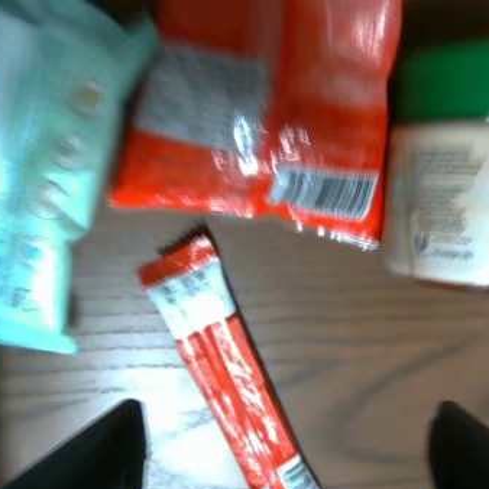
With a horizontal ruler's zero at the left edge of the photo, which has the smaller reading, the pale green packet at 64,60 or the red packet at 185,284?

the pale green packet

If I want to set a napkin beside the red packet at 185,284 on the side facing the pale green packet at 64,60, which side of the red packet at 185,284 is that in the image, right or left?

left

